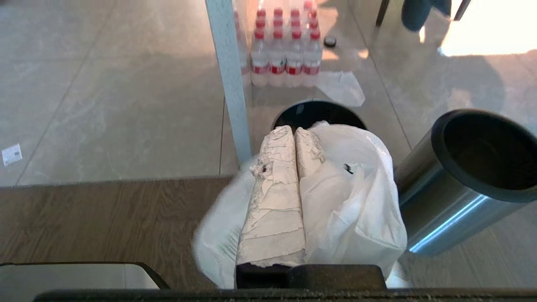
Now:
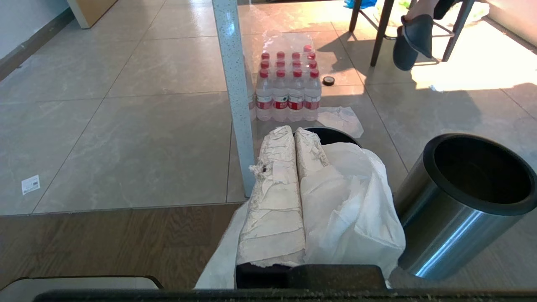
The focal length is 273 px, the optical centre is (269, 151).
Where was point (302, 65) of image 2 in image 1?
[301, 25]
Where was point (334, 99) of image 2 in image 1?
[336, 62]
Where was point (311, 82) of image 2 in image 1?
[311, 44]
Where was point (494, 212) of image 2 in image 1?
[500, 198]
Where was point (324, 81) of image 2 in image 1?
[325, 43]
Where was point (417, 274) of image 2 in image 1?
[411, 249]
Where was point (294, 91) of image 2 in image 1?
[292, 55]
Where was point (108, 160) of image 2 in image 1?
[94, 129]
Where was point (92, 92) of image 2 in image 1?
[72, 52]
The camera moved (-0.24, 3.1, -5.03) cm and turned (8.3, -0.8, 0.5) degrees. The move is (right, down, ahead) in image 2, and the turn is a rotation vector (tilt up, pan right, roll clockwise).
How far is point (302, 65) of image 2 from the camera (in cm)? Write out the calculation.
In image 1: (301, 25)
Lens distortion: small
Corrected for the turn = (301, 25) rotated by (-8.3, 0.8, -0.5) degrees = (302, 70)
Parallax in y = 70 - 65 = 5 px, too small to triangulate
Depth by eye ≈ 105.3 cm
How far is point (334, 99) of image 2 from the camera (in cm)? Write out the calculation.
In image 1: (336, 62)
Lens distortion: small
Corrected for the turn = (336, 62) rotated by (-8.3, 0.8, -0.5) degrees = (337, 103)
Parallax in y = 103 - 99 = 4 px, too small to triangulate
Depth by eye ≈ 123.7 cm
